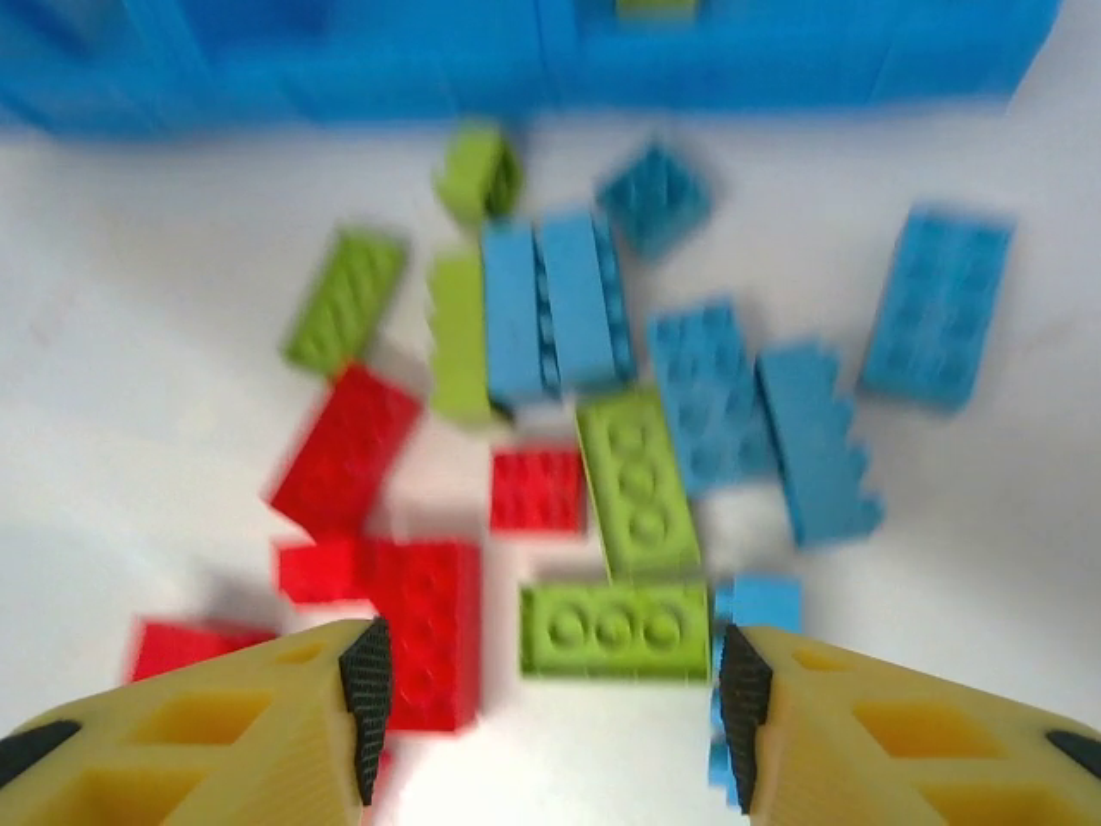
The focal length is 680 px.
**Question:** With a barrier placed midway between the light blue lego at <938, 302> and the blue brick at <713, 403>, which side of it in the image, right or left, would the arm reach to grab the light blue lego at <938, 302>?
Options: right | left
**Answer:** right

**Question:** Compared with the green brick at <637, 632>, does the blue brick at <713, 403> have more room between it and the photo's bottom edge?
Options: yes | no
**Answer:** yes

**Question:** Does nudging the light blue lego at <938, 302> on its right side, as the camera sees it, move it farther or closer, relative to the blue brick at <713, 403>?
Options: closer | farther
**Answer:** closer

